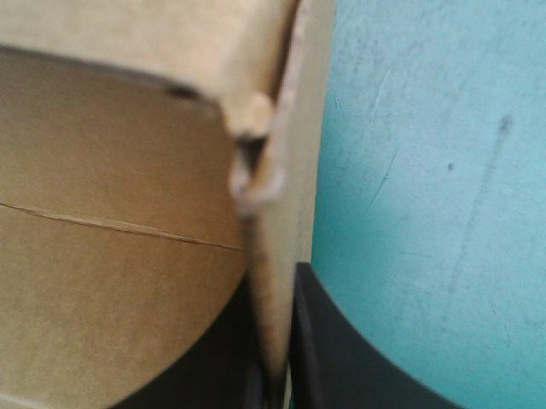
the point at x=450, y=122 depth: 9.6 inches.
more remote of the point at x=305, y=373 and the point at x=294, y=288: The point at x=294, y=288.
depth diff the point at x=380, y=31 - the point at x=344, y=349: 6.8 inches.
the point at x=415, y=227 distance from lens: 9.7 inches.
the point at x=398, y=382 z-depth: 2.6 inches.
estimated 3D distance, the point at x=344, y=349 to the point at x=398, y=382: 0.5 inches.
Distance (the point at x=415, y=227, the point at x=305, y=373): 7.7 inches.
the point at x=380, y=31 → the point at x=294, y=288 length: 7.8 inches.
